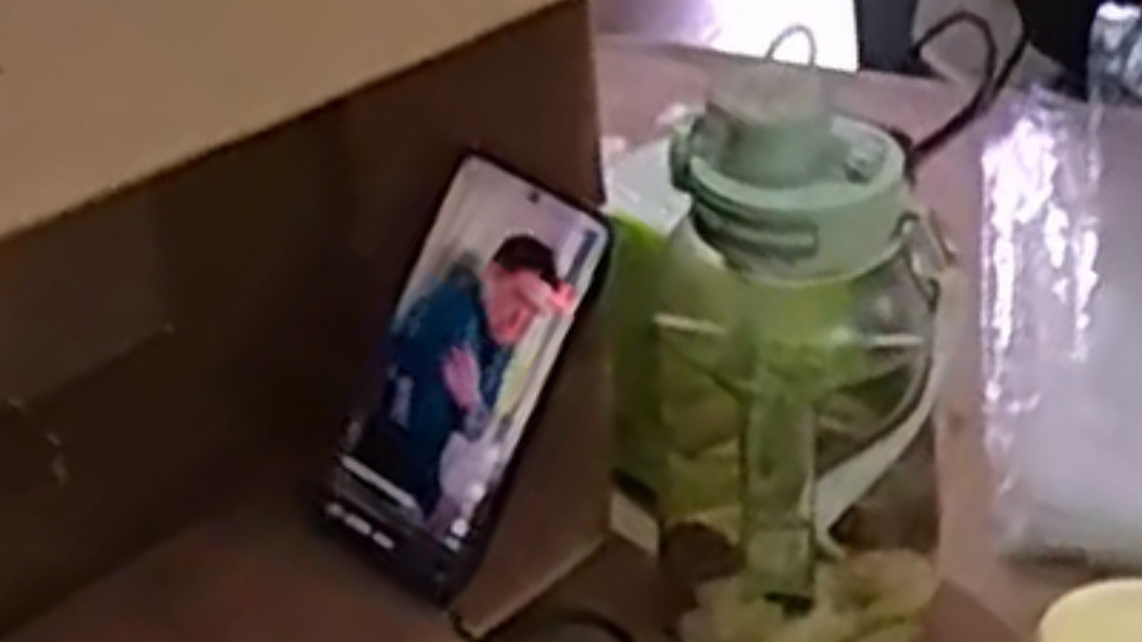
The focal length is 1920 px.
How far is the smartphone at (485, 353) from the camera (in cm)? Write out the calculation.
Edge pixels: (543, 187), (378, 568)
True size across the line of sight ≈ 15.5 cm
Size in pixels = sqrt((543 - 378)^2 + (568 - 187)^2) = 415 px
Distance = focal length * true size / size in pixels = 1920 * 15.5 / 415 = 71.7 cm
